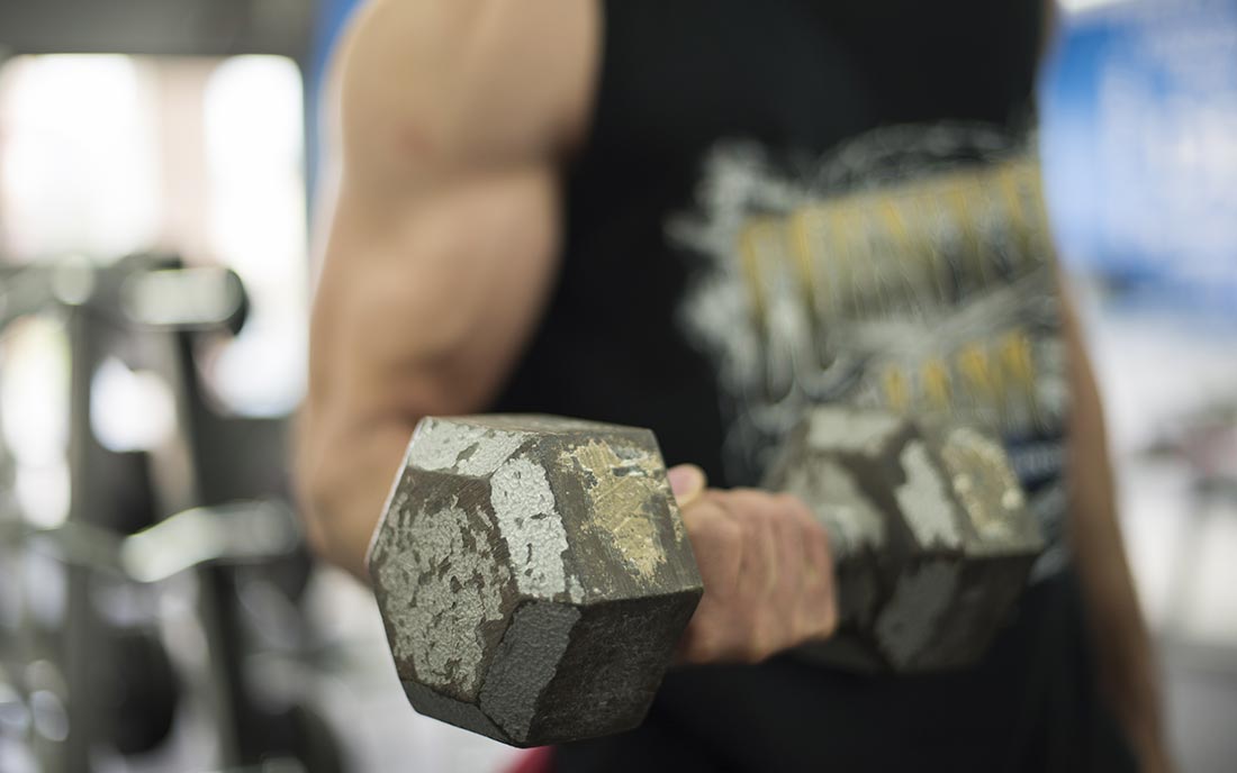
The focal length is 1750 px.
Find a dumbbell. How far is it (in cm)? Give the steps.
Position in the image: (615, 571)
Opposite edges: (378, 590), (1036, 526)
Size in pixels = √((1036 - 378)² + (590 - 526)²) = 661 px
True size ≈ 31.0 cm
Distance = focal length · true size / size in pixels = 1750 · 31.0 / 661 = 82.1 cm
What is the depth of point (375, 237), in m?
1.154
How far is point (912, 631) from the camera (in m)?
0.962
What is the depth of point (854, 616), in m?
0.948
